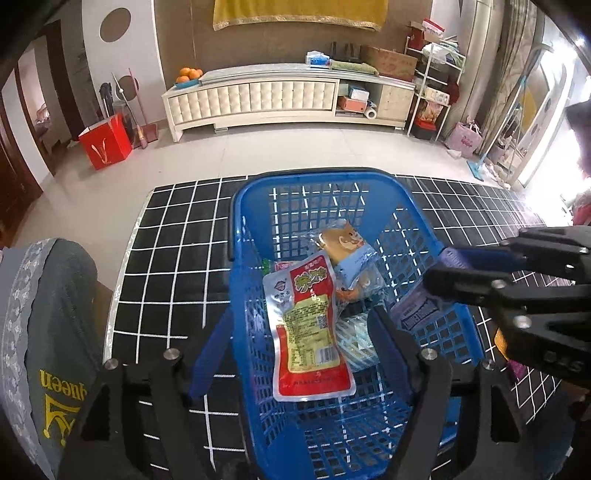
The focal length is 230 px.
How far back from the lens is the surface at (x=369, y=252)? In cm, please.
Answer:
Looks like 23.8 centimeters.
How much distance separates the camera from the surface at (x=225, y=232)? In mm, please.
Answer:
I'd estimate 334 millimeters.
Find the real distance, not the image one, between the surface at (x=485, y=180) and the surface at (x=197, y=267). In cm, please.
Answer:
I get 193.5 centimeters.
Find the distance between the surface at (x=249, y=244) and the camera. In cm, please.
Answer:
Around 20.4 centimeters.
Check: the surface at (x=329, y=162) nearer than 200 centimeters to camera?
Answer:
yes
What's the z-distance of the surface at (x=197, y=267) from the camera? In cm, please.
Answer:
That's 29.7 centimeters.
